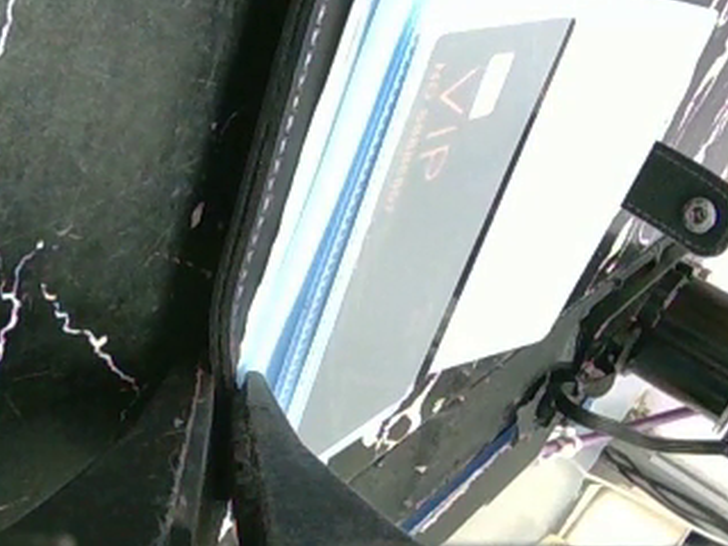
[INFO] closer one (the spot at (167, 112), the spot at (642, 337)): The spot at (167, 112)
[INFO] closer one (the spot at (96, 214), the spot at (462, 303)): The spot at (96, 214)
[INFO] closer one (the spot at (301, 483), the spot at (280, 321)): The spot at (301, 483)
[INFO] the spot at (317, 262) depth estimate: 138 mm
[INFO] straight-line distance the spot at (462, 303) to the spot at (280, 321): 67 mm
